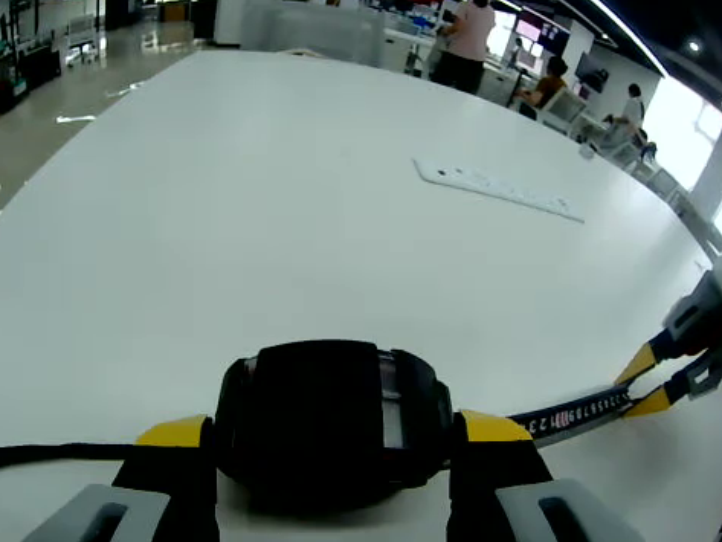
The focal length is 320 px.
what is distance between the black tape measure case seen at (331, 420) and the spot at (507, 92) 3.76 m.
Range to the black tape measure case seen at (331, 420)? 0.08 m.
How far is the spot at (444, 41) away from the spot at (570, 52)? 2.02 m.
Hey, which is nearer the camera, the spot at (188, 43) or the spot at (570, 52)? The spot at (570, 52).
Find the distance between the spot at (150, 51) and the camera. 3.05 m.
